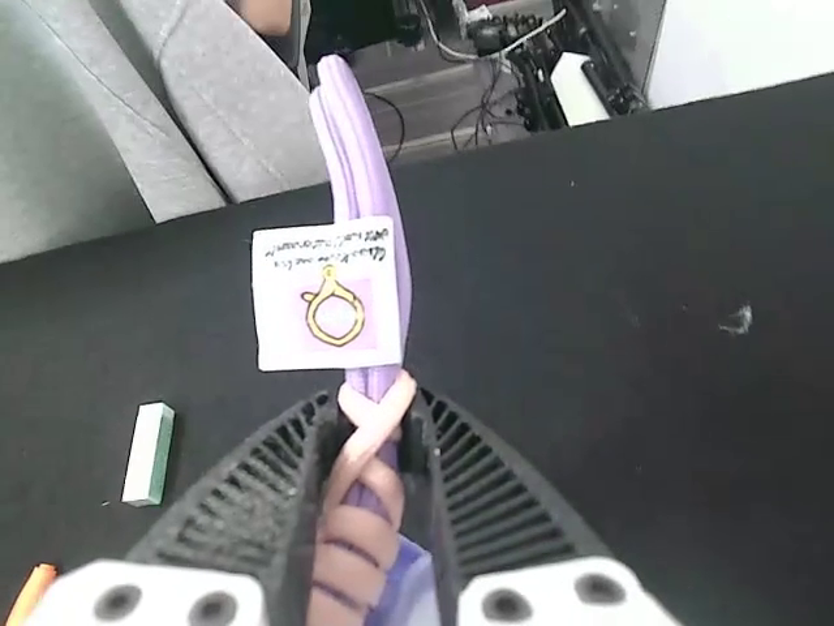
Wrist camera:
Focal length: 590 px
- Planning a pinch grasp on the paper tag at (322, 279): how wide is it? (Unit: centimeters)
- About 3.0 cm.
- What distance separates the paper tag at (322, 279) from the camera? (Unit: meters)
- About 0.123 m.
